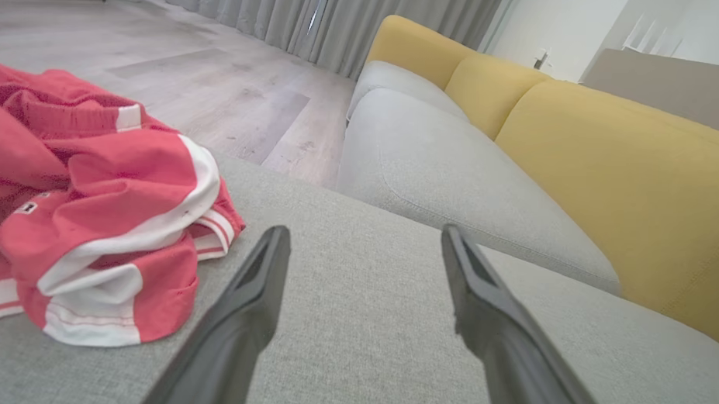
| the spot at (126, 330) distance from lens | 19.5 centimeters |
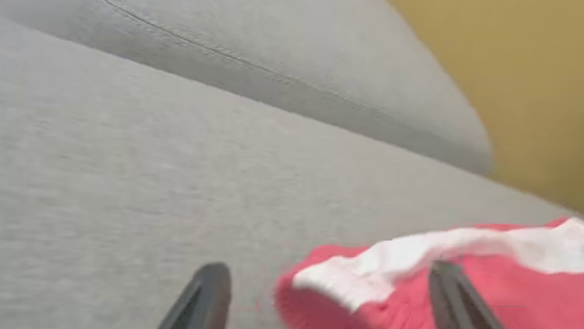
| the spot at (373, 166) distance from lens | 31.1 centimeters |
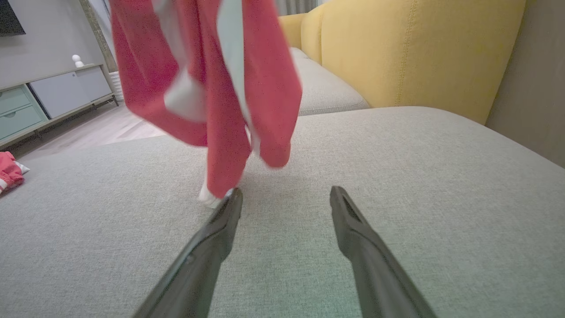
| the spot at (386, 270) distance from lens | 6.3 centimeters |
